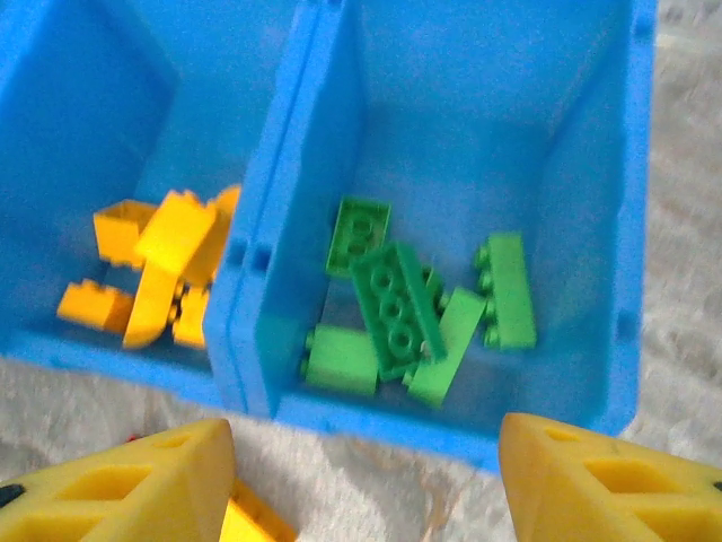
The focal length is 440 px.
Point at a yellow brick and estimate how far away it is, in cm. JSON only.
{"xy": [94, 305], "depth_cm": 26.1}
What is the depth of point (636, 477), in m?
0.070
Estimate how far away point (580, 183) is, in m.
0.220
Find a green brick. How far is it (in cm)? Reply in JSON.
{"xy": [430, 384], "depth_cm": 23.4}
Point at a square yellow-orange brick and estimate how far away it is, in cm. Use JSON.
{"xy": [184, 236], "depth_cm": 23.2}
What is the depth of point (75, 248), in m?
0.274
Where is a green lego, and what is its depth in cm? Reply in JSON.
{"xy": [397, 309], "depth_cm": 23.4}
